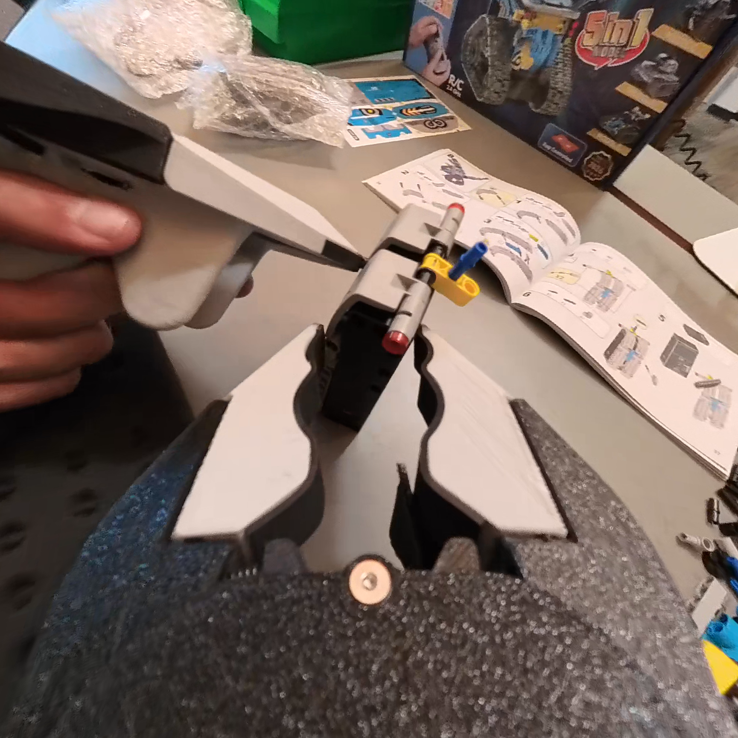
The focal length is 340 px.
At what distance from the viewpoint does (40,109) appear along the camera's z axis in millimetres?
85

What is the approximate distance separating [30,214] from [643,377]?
1.132ft

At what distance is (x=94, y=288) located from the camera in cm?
12.5

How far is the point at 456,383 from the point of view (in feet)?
0.322

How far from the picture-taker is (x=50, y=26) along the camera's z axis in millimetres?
359

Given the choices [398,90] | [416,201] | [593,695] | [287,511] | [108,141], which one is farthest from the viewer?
[398,90]

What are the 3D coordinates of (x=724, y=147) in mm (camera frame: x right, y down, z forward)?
(2447, -1527, 2297)

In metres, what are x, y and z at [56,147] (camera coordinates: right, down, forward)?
(-0.088, -0.063, 0.097)

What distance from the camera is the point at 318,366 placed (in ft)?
0.421

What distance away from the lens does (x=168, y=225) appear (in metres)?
0.110

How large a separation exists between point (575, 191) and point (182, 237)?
0.429 m

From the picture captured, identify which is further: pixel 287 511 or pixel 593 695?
pixel 287 511

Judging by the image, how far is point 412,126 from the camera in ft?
1.278

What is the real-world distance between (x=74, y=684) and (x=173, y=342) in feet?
0.636

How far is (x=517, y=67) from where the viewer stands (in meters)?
0.374

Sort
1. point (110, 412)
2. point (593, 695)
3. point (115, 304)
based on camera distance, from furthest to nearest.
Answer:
point (110, 412), point (115, 304), point (593, 695)

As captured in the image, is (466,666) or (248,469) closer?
(466,666)

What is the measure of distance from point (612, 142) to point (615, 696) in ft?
1.581

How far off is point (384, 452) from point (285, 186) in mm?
247

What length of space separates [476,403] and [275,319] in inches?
6.89

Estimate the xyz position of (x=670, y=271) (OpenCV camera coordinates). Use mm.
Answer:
(304, -99, 339)

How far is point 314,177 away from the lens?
1.033ft

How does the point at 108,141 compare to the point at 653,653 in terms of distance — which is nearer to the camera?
the point at 653,653
